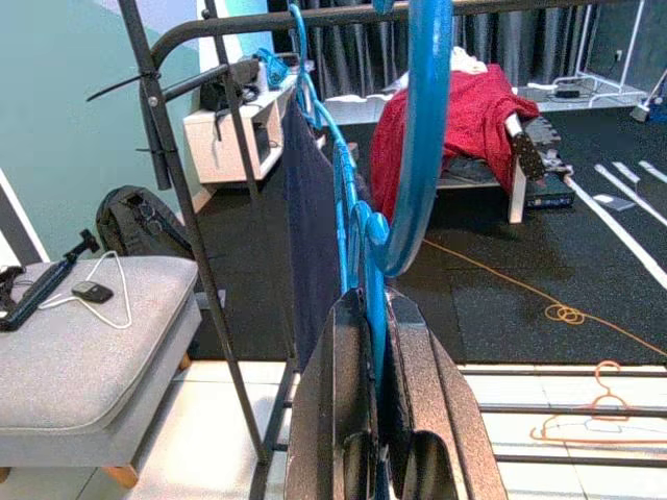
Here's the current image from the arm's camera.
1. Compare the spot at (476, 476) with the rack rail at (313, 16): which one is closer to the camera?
The spot at (476, 476)
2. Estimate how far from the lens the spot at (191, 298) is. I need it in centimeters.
110.8 cm
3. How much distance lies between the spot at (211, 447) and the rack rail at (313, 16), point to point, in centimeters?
95.5 cm
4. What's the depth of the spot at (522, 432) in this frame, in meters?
0.950 m
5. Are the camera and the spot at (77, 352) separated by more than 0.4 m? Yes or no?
Yes
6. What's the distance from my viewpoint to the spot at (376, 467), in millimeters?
70 mm
